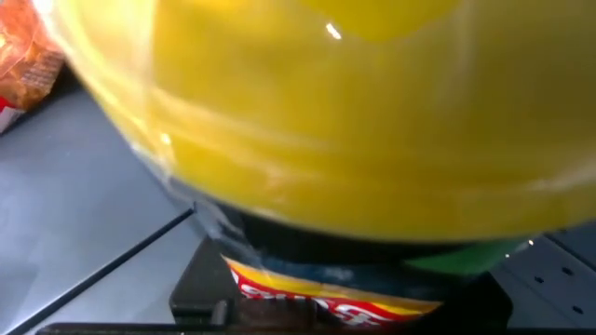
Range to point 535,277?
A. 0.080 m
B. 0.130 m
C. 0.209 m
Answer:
C.
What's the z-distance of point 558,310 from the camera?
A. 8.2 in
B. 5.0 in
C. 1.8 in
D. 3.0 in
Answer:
A.
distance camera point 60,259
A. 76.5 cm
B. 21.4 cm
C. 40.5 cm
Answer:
B.
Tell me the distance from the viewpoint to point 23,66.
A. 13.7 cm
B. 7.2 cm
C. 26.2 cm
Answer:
C.
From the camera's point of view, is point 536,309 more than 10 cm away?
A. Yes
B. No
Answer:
A.
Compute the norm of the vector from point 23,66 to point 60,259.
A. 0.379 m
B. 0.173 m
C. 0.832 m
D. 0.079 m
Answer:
B.
